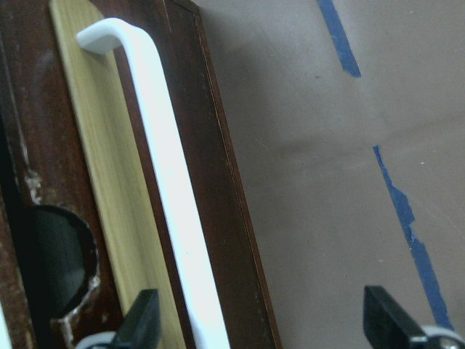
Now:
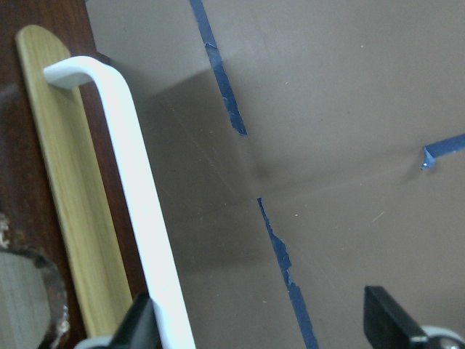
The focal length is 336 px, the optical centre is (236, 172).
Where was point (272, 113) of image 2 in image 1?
[393, 48]
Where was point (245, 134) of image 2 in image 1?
[358, 75]
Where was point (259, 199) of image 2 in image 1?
[375, 147]
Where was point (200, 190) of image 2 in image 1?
[304, 141]
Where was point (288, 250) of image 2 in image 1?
[410, 203]
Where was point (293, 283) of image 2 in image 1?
[416, 240]
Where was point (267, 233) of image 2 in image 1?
[384, 185]
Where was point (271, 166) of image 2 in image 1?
[391, 109]
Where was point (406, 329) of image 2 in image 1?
on the gripper
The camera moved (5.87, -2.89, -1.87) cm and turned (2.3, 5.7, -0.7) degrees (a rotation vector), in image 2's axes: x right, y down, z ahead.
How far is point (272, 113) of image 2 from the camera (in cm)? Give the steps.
Match in image 1: (393, 48)
Lens distortion: small
Without the rotation = (393, 48) rotated by (-2.3, -5.7, 0.7) degrees = (354, 69)
Parallax in x = 354 - 272 = 82 px
Pixels from centre = 354 - 236 = 118 px
Depth = (focal length × move right - pixels from centre × move ahead) / parallax = (336 × 5.87 - 118 × (-1.87)) / 82 = (1972.32 - (-220.66)) / 82 = 2192.98 / 82 = 26.7 cm
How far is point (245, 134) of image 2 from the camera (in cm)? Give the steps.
Match in image 1: (358, 75)
Lens distortion: small
Without the rotation = (358, 75) rotated by (-2.3, -5.7, 0.7) degrees = (321, 93)
Parallax in x = 321 - 245 = 76 px
Pixels from centre = 321 - 236 = 85 px
Depth = (focal length × move right - pixels from centre × move ahead) / parallax = (336 × 5.87 - 85 × (-1.87)) / 76 = (1972.32 - (-158.95)) / 76 = 2131.27 / 76 = 28.0 cm
